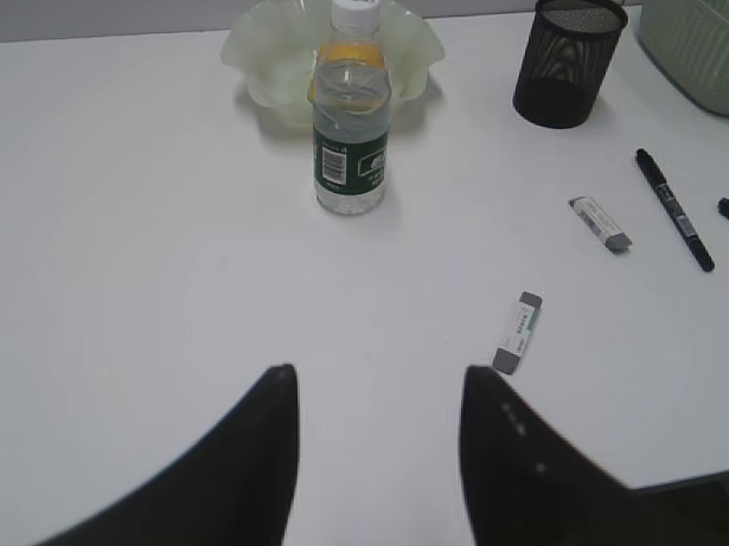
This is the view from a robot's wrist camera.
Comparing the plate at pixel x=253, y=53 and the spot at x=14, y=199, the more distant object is the plate at pixel x=253, y=53.
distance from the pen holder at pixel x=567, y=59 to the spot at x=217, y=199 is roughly 32.8cm
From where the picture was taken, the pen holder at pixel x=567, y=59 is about 51.2cm away.
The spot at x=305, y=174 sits 51.0cm from the camera.
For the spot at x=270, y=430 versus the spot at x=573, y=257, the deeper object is the spot at x=573, y=257.
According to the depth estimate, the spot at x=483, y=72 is 62.2cm from the camera.
